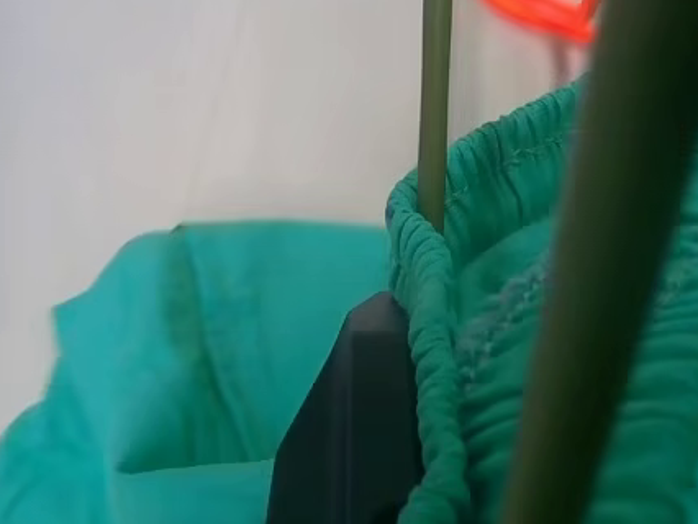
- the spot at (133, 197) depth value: 266 millimetres
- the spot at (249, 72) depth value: 269 millimetres
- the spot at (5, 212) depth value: 291 millimetres
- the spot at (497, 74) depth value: 222 millimetres
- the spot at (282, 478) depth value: 65 millimetres
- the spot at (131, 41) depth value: 305 millimetres
